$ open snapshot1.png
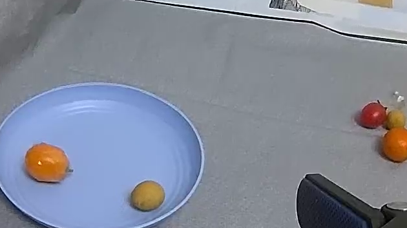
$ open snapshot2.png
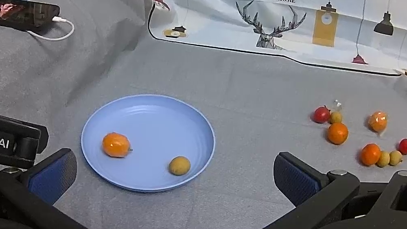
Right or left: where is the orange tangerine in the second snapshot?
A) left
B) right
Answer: A
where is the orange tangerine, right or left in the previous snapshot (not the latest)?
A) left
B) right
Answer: A
